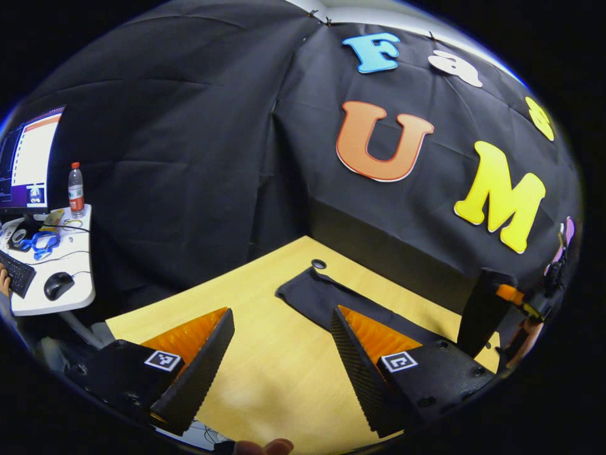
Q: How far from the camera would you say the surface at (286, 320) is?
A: 40.0 cm
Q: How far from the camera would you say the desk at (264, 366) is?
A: 27.4 cm
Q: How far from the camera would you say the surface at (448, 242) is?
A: 52.3 cm
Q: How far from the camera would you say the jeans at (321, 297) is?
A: 50.0 cm
